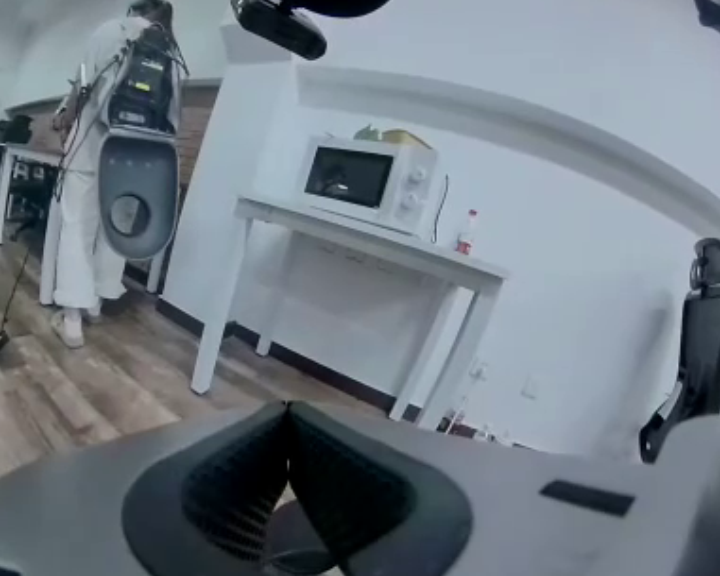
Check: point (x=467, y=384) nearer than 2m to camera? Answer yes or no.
yes
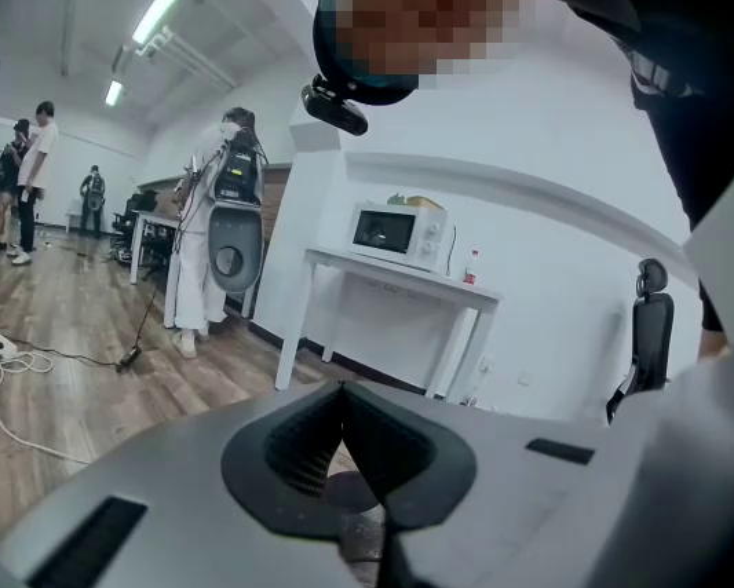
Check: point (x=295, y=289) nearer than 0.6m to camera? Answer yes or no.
no
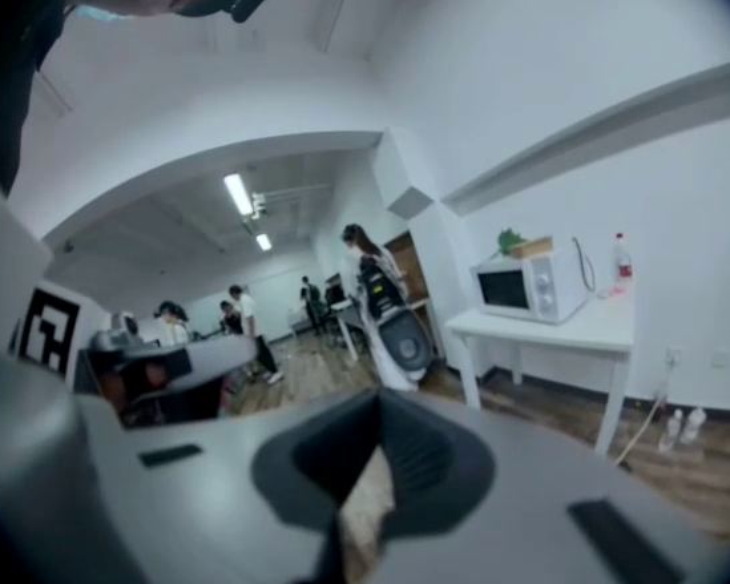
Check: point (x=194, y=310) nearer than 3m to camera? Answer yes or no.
no
